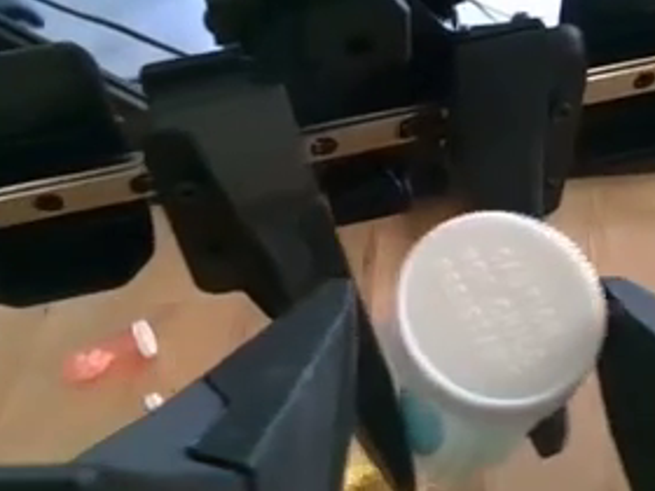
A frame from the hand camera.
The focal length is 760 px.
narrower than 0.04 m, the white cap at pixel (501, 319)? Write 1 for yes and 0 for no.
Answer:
1
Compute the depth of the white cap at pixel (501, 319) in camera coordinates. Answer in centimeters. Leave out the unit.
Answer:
9.6
